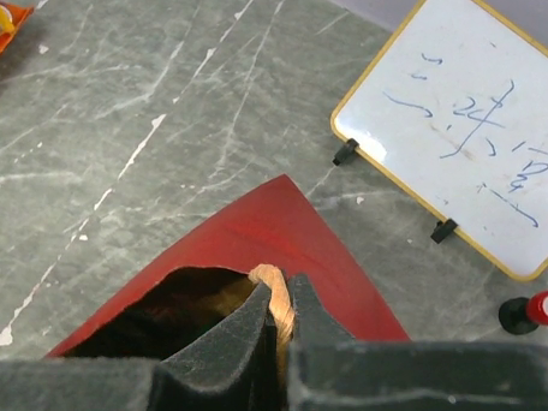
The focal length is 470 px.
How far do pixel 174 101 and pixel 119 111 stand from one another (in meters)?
0.067

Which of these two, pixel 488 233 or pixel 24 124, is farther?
pixel 24 124

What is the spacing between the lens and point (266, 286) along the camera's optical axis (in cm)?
12.7

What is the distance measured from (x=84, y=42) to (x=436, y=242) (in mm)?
503

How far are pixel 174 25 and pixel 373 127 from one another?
11.88 inches

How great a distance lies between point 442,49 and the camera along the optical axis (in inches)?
20.44

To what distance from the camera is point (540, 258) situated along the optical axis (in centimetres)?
50.5

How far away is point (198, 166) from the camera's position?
1.866 feet

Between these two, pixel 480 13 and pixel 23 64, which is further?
pixel 23 64

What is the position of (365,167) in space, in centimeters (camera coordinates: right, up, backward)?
(11.4, 4.6, -58.0)

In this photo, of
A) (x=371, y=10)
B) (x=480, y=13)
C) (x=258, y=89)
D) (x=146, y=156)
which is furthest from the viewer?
(x=371, y=10)

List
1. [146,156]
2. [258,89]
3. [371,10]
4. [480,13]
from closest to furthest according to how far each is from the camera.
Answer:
[480,13] < [146,156] < [258,89] < [371,10]

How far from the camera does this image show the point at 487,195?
0.517 m

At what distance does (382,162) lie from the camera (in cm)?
54.6

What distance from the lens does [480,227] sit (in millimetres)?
521

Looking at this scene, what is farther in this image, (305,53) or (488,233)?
(305,53)

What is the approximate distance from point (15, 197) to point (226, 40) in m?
0.322

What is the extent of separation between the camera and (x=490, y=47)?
50.5 cm

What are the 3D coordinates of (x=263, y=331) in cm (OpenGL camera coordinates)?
(-0.2, -2.5, -9.4)

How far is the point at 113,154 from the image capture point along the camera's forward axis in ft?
1.867

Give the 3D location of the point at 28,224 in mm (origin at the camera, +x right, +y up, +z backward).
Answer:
(-268, -21, -533)

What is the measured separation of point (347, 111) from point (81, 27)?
14.33 inches

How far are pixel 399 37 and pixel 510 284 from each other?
0.314 metres
